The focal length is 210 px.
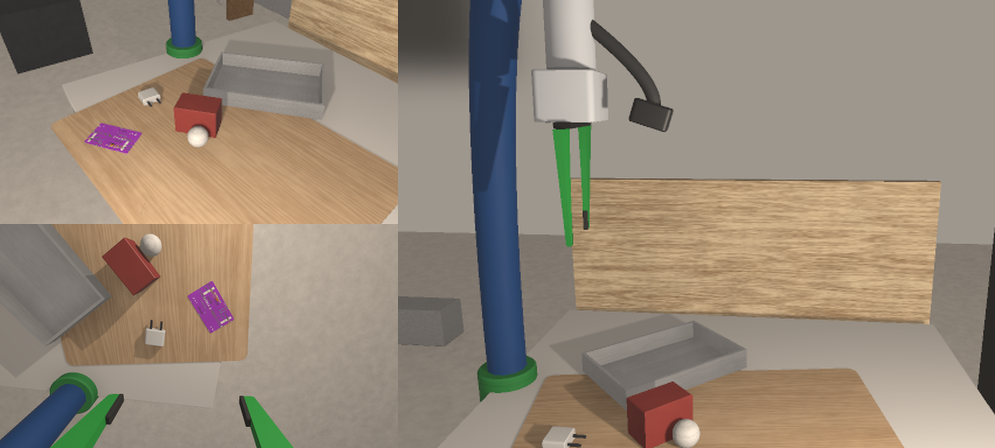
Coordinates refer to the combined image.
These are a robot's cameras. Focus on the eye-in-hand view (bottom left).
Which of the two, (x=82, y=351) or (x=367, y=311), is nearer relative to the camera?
(x=82, y=351)

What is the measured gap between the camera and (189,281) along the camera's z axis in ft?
1.288

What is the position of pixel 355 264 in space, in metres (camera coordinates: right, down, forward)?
(0.897, -0.412, 1.233)

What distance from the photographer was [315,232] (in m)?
1.177

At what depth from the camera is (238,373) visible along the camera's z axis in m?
1.445

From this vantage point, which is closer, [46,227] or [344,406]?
[46,227]

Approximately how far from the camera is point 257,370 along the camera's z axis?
1440mm

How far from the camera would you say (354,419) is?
1.576m

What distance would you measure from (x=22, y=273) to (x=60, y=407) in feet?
0.810

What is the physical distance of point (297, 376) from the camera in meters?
1.458

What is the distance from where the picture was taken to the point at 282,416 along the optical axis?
156.0 cm

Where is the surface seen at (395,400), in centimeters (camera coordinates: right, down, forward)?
(140.1, 46.3, 153.0)

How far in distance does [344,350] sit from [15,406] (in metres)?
2.269

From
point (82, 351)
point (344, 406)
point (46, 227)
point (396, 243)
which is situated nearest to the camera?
point (46, 227)

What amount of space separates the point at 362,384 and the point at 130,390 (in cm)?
165.2

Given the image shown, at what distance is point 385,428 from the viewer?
160.7 cm

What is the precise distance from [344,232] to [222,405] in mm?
1281

